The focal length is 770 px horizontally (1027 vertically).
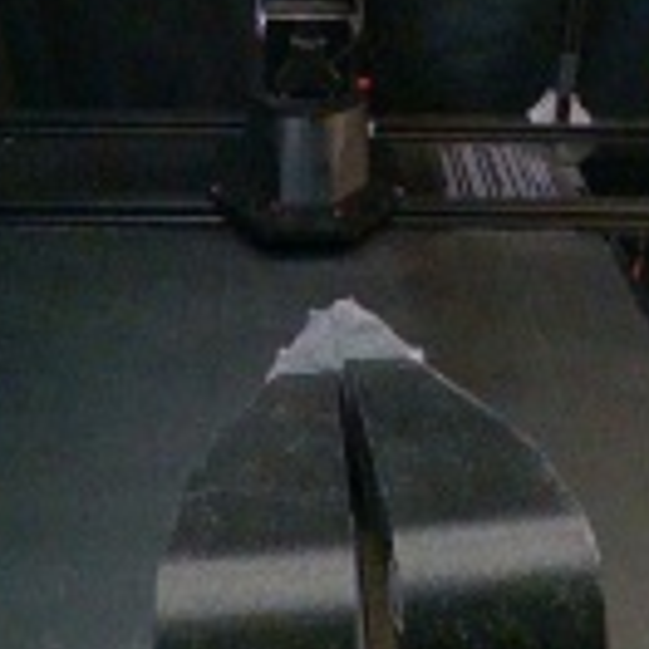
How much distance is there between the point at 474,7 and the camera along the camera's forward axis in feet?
3.12

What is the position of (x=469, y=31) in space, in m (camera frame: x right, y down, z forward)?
(0.185, -0.280, 0.963)

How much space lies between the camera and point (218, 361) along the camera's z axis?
2.156ft

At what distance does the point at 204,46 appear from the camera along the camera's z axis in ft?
3.11

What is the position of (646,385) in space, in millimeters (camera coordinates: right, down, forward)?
(273, 38, 662)

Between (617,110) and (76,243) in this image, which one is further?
(617,110)

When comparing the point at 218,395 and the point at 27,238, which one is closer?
the point at 218,395

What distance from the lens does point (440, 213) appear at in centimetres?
82.8

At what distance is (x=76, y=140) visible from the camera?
92.1 cm

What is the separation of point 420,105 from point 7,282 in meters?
0.54

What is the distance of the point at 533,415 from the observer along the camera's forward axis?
63.2 centimetres

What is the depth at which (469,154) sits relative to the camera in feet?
3.11

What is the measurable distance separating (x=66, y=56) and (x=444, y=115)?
1.605ft

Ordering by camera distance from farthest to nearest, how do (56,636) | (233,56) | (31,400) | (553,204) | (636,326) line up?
1. (233,56)
2. (553,204)
3. (636,326)
4. (31,400)
5. (56,636)

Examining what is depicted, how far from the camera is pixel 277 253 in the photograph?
77.3cm

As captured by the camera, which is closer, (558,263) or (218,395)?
(218,395)

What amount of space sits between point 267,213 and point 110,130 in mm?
272

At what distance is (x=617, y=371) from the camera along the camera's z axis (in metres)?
0.67

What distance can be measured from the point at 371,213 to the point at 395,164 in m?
0.10

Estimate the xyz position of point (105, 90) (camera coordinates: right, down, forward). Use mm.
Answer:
(-280, -224, 965)

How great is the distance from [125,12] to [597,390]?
2.093ft

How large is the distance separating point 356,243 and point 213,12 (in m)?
0.32

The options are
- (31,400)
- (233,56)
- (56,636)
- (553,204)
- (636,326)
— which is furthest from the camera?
(233,56)
